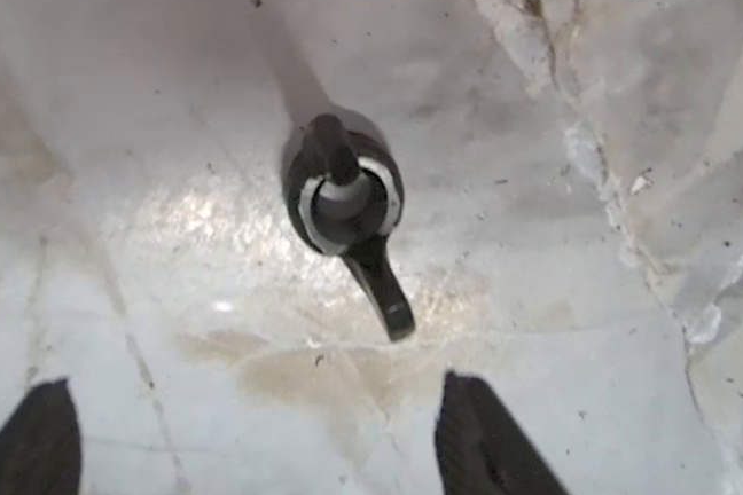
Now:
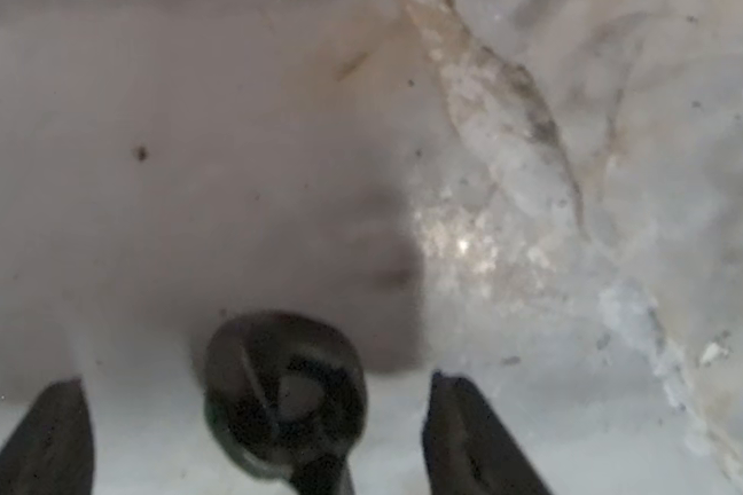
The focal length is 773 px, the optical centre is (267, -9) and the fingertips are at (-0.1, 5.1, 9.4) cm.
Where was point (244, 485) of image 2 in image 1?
[309, 262]
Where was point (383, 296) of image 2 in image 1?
[417, 123]
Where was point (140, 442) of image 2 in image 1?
[231, 232]
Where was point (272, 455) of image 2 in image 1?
[333, 236]
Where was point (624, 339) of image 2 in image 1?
[579, 169]
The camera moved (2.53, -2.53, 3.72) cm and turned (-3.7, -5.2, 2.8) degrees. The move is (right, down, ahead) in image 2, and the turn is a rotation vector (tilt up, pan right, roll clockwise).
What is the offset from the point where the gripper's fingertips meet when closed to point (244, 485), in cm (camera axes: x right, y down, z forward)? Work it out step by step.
Same point in image 1: (309, 262)
Lens distortion: small
Without the rotation = (309, 262) rotated by (3.7, 5.2, -2.8) degrees = (390, 205)
Parallax in y = 205 - 485 = -280 px
Pixels from centre = 205 - (-9) = 214 px
Depth = (focal length * move down - pixels from centre * move ahead) / parallax = (773 * (-2.53) - 214 * 3.72) / (-280) = (-1955.69 - 796.08) / (-280) = -2751.77 / (-280) = 9.8 cm
Right of the camera ≈ -0.3 cm
Down from the camera ≈ 5.9 cm
From the fingertips = (right, down, depth) - fingertips = (-0.3, 5.9, 9.8) - (-0.1, 5.1, 9.4) = (-0.2, 0.8, 0.4) cm
Would closing now pinch that exact spot? yes
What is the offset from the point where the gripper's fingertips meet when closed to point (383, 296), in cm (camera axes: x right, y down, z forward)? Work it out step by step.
Same point in image 1: (417, 123)
Lens distortion: small
Without the rotation = (417, 123) rotated by (3.7, 5.2, -2.8) degrees = (495, 65)
Parallax in y = 65 - 296 = -231 px
Pixels from centre = 65 - (-9) = 74 px
Depth = (focal length * move down - pixels from centre * move ahead) / parallax = (773 * (-2.53) - 74 * 3.72) / (-231) = (-1955.69 - 275.28) / (-231) = -2230.97 / (-231) = 9.7 cm
Right of the camera ≈ 1.5 cm
Down from the camera ≈ 3.6 cm
From the fingertips = (right, down, depth) - fingertips = (1.5, 3.6, 9.7) - (-0.1, 5.1, 9.4) = (1.6, -1.5, 0.3) cm
Would closing now pinch that exact spot? maybe
